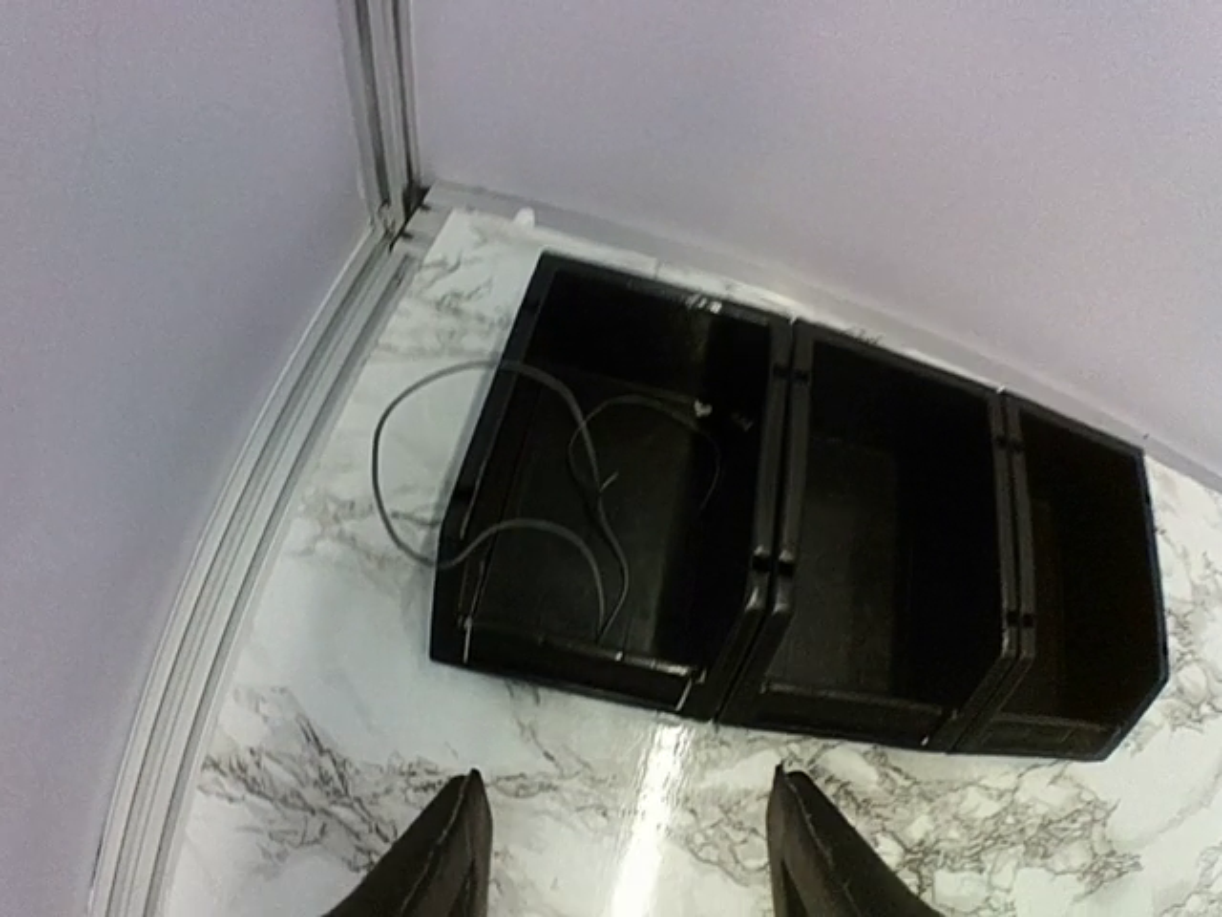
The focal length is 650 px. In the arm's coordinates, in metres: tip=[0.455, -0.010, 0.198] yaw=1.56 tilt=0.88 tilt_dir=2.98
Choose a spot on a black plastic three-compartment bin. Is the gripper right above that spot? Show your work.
Black plastic three-compartment bin: at (881, 549)
Where the gripper would land: (556, 774)
Gap right in the picture ≈ 0.174 m
Gap up in the picture ≈ 0.110 m
Picture right, in the arm's axes = (cos(yaw), sin(yaw)) = (cos(1.56), sin(1.56)) = (0.011, 1.000)
Picture up, in the arm's axes = (-sin(yaw), cos(yaw)) = (-1.000, 0.011)
Move = gap right * picture right + gap up * picture up = 0.174 * (0.011, 1.000) + 0.110 * (-1.000, 0.011) = (-0.108, 0.175) m
New position = tip + move = (0.455, -0.010) + (-0.108, 0.175) = (0.347, 0.165) m
Length of the move = sqrt((-0.108)^2 + 0.175^2) = 0.206 m
Lined up (within 0.02 m)? 0.206 >= 0.02, so no
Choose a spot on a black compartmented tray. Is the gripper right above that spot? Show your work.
Black compartmented tray: at (690, 501)
Where the gripper would land: (556, 774)
Gap right in the picture ≈ 0.066 m
Gap up in the picture ≈ 0.135 m
Picture right, in the arm's axes = (cos(yaw), sin(yaw)) = (cos(1.56), sin(1.56)) = (0.011, 1.000)
Picture up, in the arm's axes = (-sin(yaw), cos(yaw)) = (-1.000, 0.011)
Move = gap right * picture right + gap up * picture up = 0.066 * (0.011, 1.000) + 0.135 * (-1.000, 0.011) = (-0.134, 0.067) m
New position = tip + move = (0.455, -0.010) + (-0.134, 0.067) = (0.321, 0.057) m
Length of the move = sqrt((-0.134)^2 + 0.067^2) = 0.150 m
Lined up (within 0.02 m)? 0.150 >= 0.02, so no
